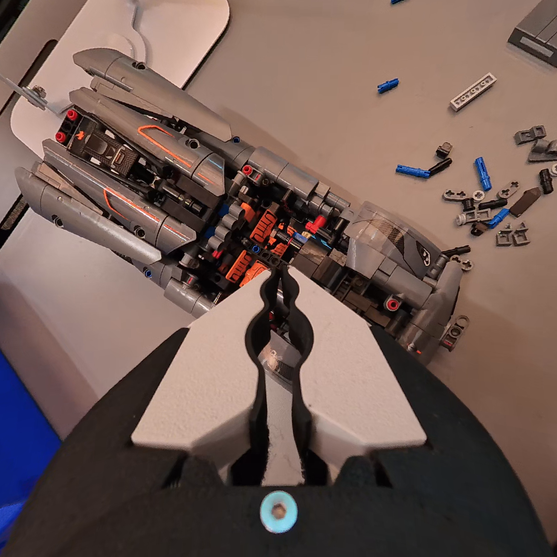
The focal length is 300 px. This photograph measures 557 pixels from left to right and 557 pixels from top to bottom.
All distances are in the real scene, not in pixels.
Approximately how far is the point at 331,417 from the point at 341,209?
16.3cm

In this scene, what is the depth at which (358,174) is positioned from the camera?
0.24 metres

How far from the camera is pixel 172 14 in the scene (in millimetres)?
314

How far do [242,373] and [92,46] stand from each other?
39.5 cm

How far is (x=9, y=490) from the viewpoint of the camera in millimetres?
197

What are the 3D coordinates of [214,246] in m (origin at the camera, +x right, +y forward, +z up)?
(-0.040, 0.191, 0.019)

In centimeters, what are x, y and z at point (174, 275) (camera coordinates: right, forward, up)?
(-6.9, 20.3, 0.1)

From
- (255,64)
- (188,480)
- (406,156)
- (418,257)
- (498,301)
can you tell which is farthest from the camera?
(255,64)

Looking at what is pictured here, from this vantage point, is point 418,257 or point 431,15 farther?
point 431,15

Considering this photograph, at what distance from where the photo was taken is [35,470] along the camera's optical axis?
222 millimetres

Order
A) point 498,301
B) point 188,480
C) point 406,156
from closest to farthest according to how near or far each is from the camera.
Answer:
point 188,480 → point 498,301 → point 406,156

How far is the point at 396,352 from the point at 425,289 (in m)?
0.10

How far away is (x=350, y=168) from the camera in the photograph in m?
0.24

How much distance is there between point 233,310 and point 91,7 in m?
0.42

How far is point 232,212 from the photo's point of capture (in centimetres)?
19.3

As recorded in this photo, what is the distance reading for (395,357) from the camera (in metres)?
0.08

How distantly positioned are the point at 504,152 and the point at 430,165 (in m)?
0.05

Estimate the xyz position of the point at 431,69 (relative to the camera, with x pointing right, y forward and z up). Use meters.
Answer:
(0.118, 0.245, 0.159)

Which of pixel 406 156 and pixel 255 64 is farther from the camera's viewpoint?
pixel 255 64

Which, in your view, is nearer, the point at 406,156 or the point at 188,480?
the point at 188,480

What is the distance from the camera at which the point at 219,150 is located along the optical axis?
21.5 centimetres

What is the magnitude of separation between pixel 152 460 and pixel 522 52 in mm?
331

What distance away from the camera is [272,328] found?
18.5cm
